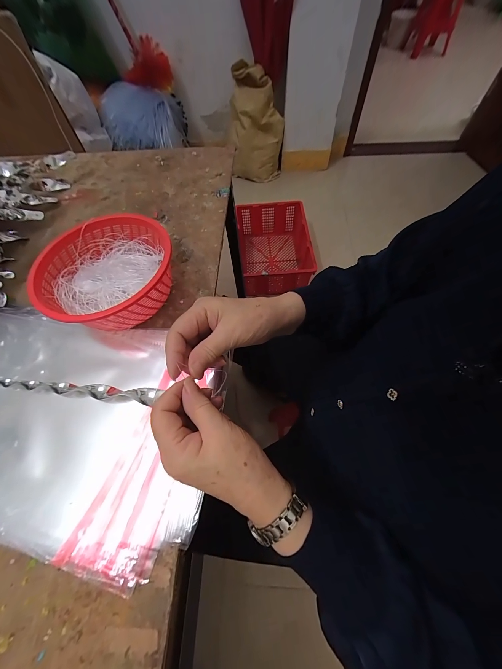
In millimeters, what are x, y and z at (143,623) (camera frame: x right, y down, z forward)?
(-94, 252, 212)

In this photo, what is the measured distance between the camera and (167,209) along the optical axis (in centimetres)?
48.5

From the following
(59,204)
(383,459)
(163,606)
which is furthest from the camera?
(59,204)

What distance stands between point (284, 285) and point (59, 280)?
3.055ft

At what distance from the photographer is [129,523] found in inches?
9.21

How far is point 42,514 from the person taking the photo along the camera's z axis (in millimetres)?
245

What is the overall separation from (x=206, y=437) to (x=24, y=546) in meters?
0.219

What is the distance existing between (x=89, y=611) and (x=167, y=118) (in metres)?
1.900

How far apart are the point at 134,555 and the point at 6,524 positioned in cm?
13.6

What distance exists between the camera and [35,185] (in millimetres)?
513

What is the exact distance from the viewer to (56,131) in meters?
0.823

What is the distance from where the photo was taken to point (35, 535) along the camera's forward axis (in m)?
0.234

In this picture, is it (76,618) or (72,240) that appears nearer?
(76,618)

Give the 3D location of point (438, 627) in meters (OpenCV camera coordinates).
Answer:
(0.129, 0.203, 0.168)

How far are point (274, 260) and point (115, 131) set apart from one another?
107.9 centimetres

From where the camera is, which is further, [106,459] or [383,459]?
[383,459]

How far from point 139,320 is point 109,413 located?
4.85 inches

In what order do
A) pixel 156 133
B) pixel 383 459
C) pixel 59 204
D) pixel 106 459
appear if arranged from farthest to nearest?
pixel 156 133 → pixel 59 204 → pixel 383 459 → pixel 106 459

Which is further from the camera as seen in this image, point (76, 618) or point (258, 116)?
point (258, 116)

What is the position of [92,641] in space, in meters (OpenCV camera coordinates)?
(-0.136, 0.265, 0.210)

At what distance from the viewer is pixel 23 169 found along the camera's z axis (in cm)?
49.1

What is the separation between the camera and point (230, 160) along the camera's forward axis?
55.0cm

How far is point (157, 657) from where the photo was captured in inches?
7.95
